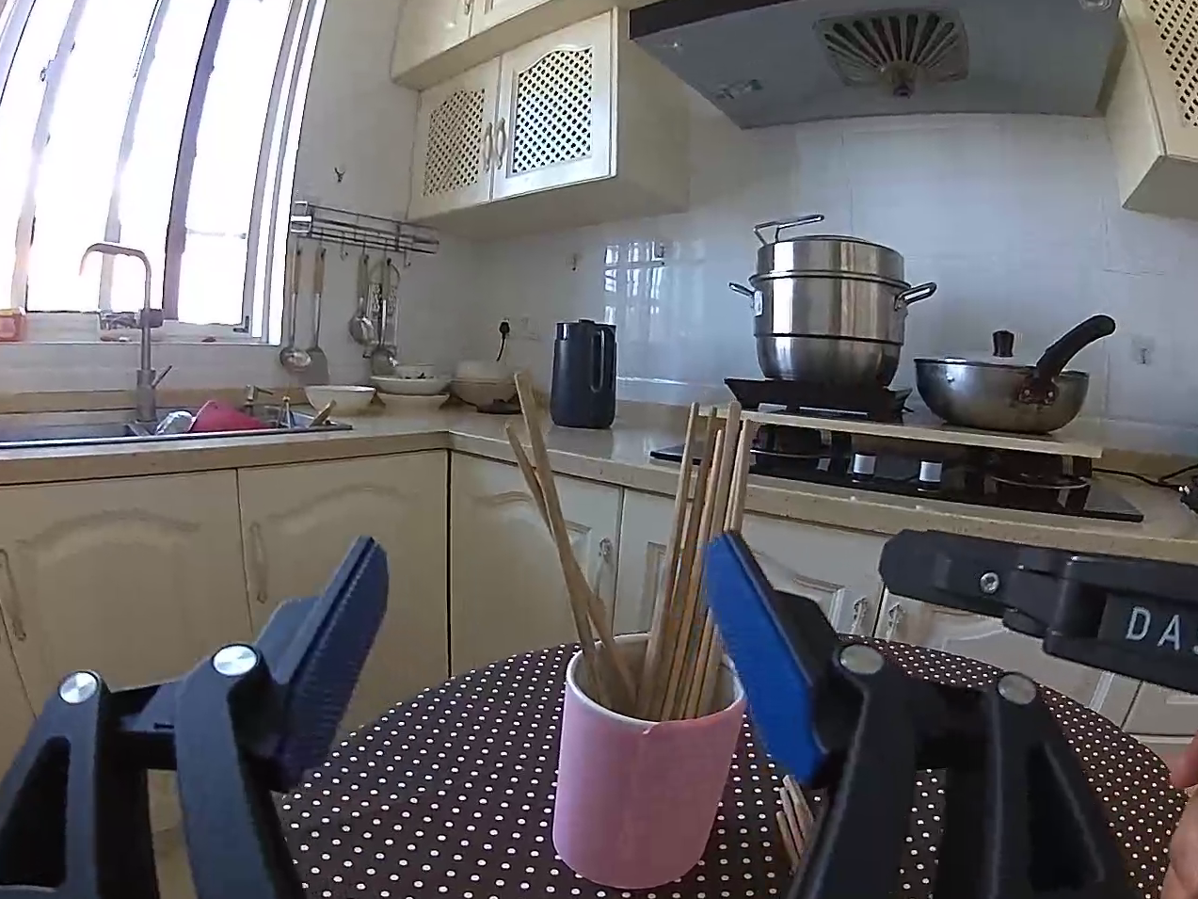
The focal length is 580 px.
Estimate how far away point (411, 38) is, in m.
1.47
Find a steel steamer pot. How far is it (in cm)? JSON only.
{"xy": [829, 298], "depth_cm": 81.5}
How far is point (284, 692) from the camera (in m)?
0.07
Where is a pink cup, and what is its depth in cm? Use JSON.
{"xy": [635, 787], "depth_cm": 19.1}
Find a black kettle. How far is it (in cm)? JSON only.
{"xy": [583, 379], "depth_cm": 121.8}
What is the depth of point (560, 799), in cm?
22.1
